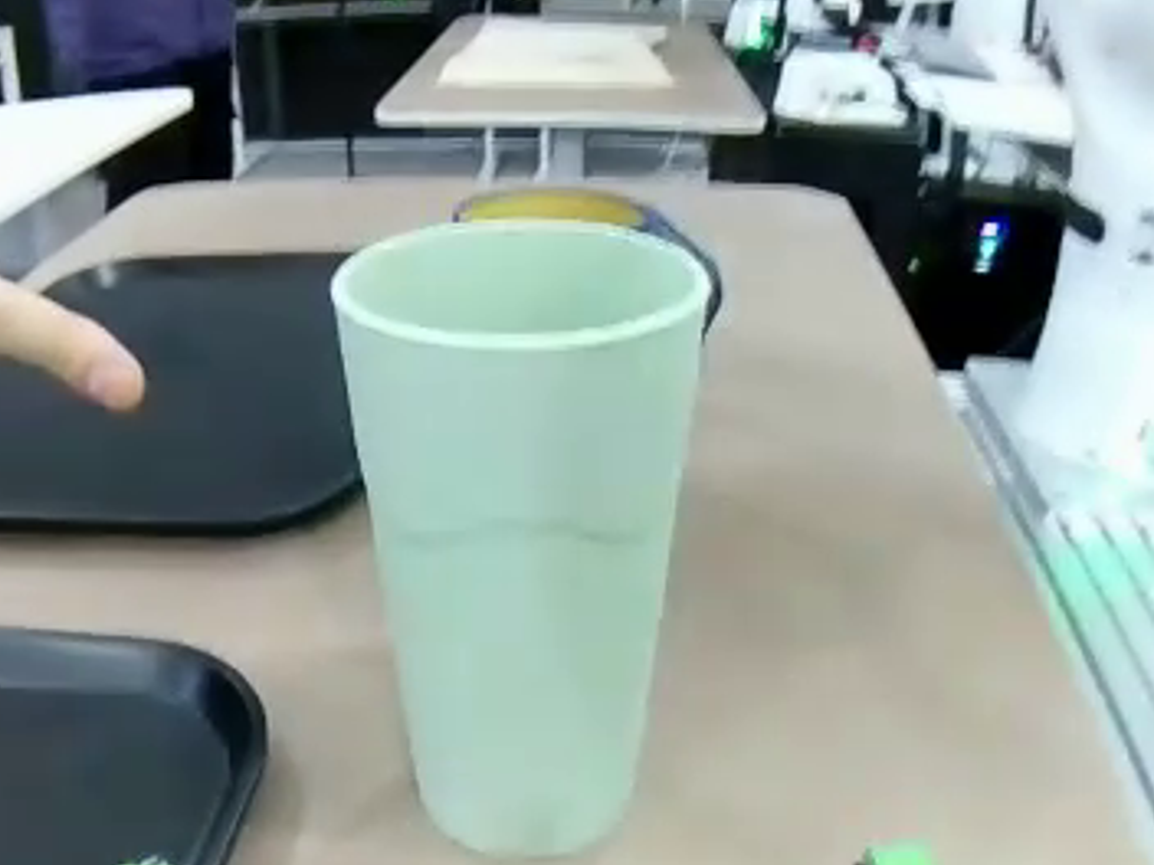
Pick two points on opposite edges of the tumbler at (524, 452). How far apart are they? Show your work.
True size ≈ 17.4 cm
Edges: (524, 221), (524, 856)
Size in pixels = 856 - 221 = 635 px
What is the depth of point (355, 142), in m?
4.69
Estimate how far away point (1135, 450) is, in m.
0.77
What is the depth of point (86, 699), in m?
0.39
